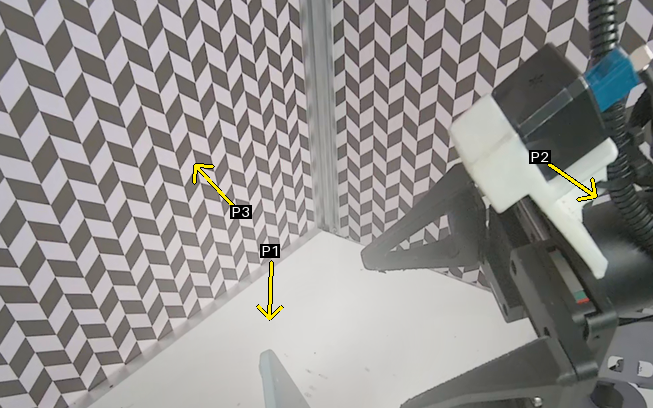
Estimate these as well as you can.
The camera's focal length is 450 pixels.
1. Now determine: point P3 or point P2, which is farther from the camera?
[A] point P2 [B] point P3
B
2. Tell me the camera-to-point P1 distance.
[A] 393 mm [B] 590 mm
B
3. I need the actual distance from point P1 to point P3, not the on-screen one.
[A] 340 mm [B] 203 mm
B
